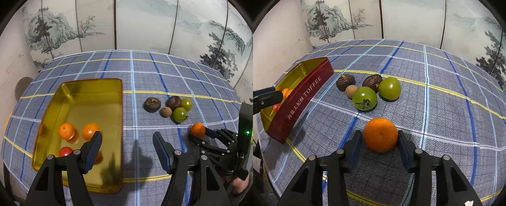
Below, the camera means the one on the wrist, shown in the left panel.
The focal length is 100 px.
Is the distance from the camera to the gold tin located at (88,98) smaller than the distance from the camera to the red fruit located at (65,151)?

No.

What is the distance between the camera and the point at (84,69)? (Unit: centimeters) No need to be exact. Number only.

35

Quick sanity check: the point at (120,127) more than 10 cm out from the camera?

Yes.

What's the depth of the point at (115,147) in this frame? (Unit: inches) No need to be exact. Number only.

7

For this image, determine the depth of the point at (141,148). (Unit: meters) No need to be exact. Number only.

0.18

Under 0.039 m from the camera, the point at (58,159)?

No.

